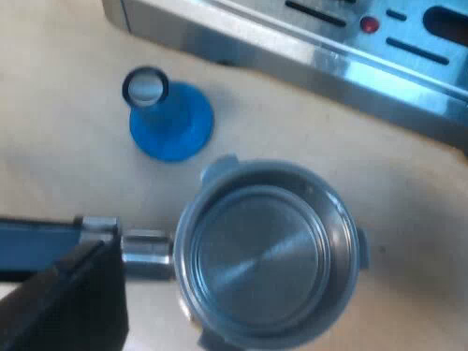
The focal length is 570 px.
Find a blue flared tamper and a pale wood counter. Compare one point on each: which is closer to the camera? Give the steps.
Blue flared tamper: at (170, 124), depth ≈ 32.2 cm
Pale wood counter: at (56, 117), depth ≈ 36.0 cm
Comparison: 32.2 < 36.0
Answer: blue flared tamper
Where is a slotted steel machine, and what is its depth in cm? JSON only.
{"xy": [373, 23], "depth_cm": 31.8}
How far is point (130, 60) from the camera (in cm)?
36.9
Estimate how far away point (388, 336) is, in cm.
33.0
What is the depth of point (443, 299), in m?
0.335
